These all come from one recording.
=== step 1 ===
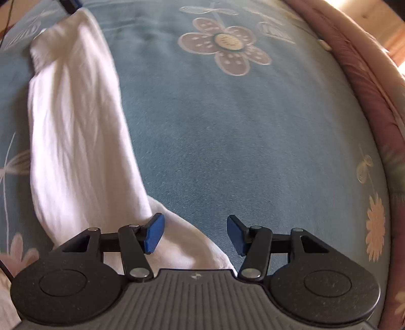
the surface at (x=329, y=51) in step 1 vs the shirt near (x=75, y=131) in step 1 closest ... The shirt near (x=75, y=131) in step 1
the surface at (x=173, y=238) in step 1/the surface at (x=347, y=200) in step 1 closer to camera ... The surface at (x=173, y=238) in step 1
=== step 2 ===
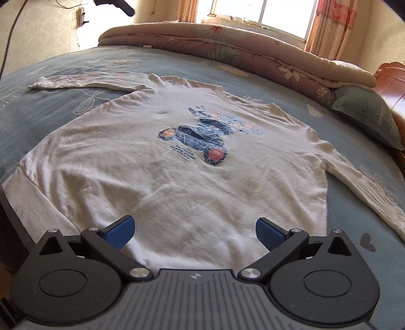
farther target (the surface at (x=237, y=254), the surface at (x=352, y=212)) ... The surface at (x=352, y=212)
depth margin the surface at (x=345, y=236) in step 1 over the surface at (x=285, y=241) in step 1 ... 5.6 inches
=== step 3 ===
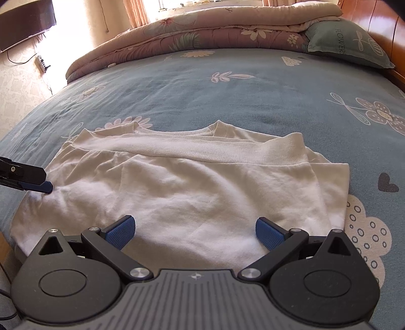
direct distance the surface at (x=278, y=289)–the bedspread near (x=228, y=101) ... 13.2 inches
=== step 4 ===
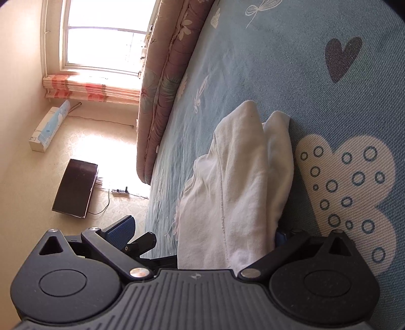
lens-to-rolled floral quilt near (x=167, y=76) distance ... 35.3 inches
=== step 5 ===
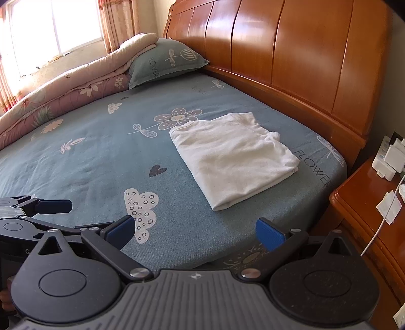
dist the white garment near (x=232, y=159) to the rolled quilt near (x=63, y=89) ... 41.7 inches
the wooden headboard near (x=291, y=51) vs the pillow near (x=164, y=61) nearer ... The wooden headboard
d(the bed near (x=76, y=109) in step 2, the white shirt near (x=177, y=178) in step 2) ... 10.6 inches
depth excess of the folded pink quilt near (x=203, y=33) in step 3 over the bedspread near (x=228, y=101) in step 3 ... 16.1 inches
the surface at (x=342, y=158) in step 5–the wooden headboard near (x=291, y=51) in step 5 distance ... 13.9 inches
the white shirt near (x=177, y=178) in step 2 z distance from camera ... 8.5 inches
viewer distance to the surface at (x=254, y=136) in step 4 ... 5.0 inches
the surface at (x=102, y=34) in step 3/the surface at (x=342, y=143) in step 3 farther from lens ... The surface at (x=102, y=34) in step 3
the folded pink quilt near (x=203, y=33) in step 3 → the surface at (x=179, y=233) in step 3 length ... 37.3 inches
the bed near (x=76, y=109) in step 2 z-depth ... 12.0 inches
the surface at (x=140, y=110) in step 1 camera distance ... 7.7 inches
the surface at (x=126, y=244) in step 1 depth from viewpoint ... 2.9 inches
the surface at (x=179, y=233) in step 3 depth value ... 6.0 inches
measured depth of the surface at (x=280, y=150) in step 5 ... 14.6 inches
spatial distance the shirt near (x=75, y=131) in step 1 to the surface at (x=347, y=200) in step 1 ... 15.1 inches
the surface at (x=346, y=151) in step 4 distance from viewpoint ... 3.5 inches
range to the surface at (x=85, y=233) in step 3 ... 3.0 inches
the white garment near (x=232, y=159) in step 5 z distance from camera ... 15.1 inches
